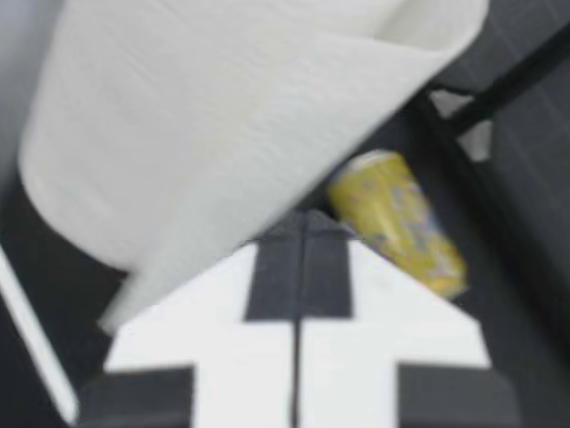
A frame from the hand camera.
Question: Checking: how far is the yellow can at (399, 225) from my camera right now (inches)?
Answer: 18.9

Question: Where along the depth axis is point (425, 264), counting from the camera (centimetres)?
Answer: 47.4

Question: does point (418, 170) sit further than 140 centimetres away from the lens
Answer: no

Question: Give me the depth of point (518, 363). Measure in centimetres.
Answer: 55.9

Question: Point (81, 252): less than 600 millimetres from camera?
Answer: yes

